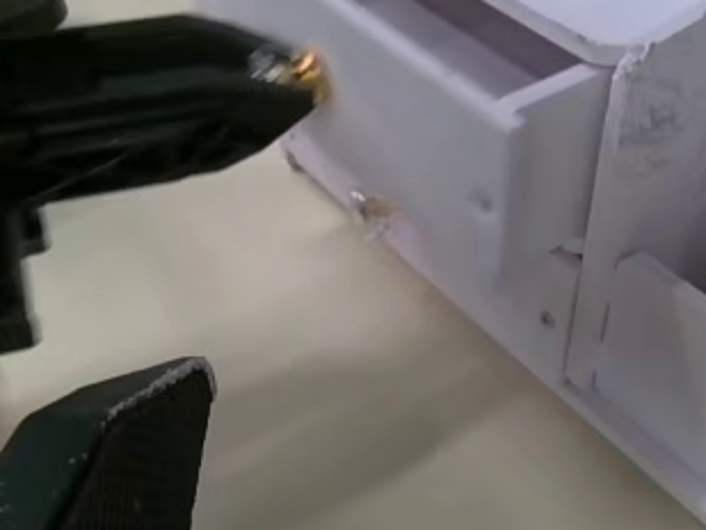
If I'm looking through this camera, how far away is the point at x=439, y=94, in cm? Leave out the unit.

19.8

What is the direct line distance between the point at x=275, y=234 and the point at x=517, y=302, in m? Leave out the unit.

0.107

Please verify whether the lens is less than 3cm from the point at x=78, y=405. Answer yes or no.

no

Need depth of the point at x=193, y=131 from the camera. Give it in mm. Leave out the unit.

213

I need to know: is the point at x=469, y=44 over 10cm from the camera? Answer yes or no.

yes

